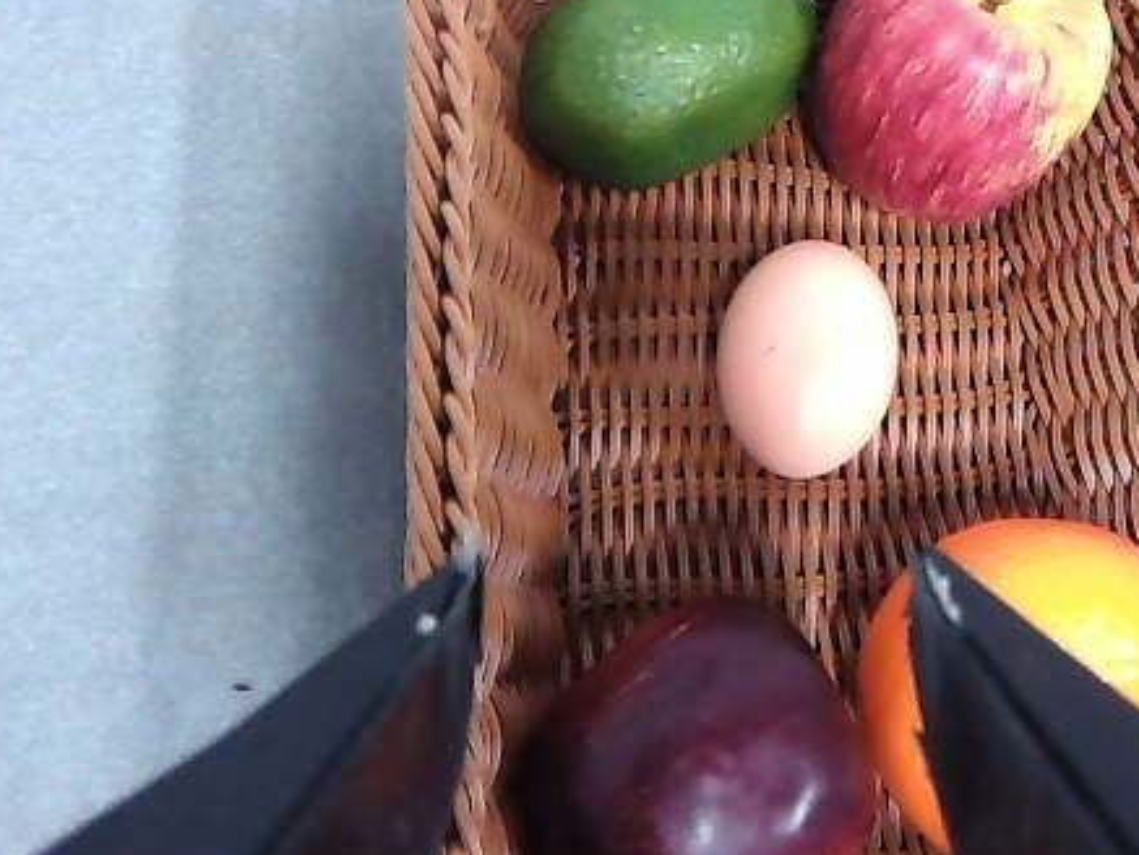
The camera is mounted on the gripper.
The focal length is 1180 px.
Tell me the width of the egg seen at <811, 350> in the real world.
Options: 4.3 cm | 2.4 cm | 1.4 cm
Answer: 4.3 cm
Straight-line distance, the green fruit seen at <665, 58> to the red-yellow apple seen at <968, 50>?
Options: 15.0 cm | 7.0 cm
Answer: 7.0 cm
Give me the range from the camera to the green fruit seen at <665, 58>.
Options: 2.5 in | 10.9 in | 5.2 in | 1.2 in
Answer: 10.9 in
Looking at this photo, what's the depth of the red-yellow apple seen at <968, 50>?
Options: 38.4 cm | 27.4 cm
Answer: 27.4 cm
